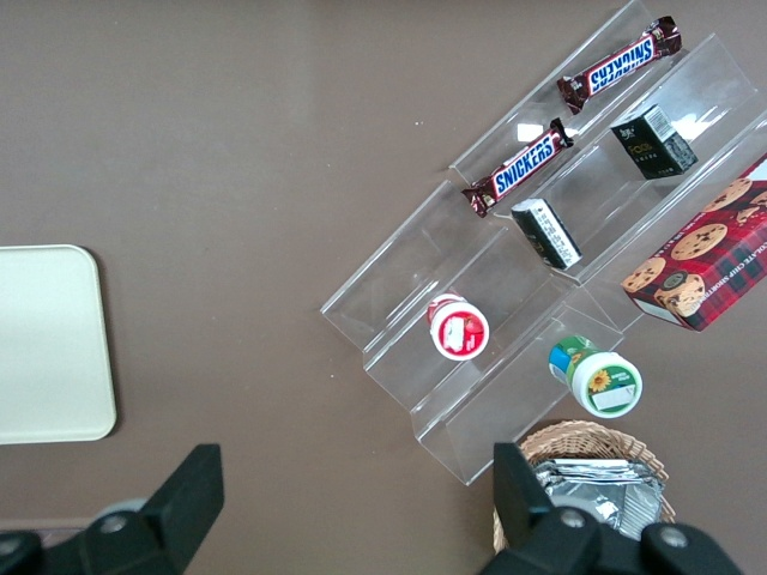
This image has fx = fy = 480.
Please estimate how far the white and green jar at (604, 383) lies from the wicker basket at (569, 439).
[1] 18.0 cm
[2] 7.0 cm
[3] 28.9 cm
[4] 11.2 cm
[3] 28.9 cm
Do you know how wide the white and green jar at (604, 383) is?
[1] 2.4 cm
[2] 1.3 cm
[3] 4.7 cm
[3] 4.7 cm
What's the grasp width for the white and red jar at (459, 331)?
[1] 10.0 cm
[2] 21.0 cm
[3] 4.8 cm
[3] 4.8 cm
